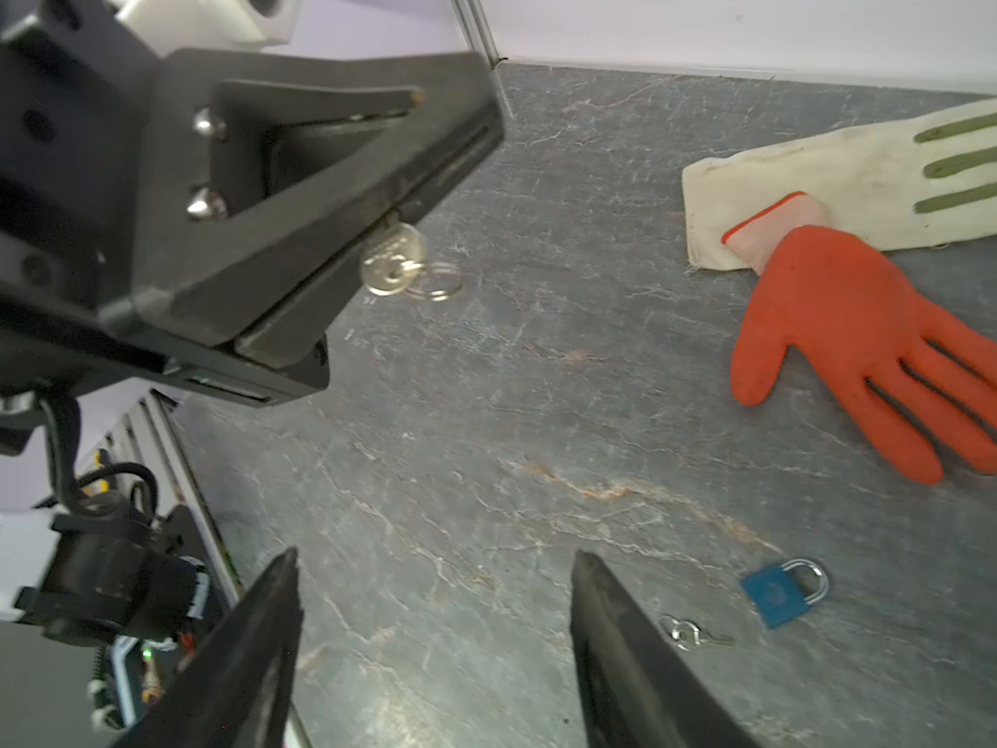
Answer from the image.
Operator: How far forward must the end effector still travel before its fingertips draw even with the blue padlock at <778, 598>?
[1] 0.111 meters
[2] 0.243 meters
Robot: 1
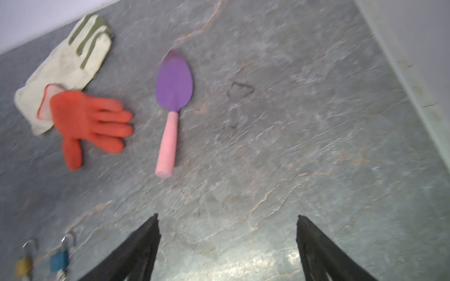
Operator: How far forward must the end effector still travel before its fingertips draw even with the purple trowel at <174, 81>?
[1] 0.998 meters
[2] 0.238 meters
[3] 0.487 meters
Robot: 2
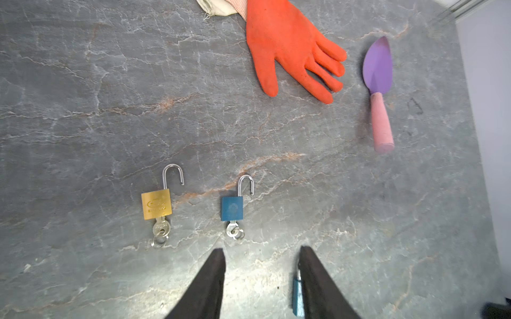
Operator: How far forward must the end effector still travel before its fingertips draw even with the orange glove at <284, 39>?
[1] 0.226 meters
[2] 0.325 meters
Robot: 1
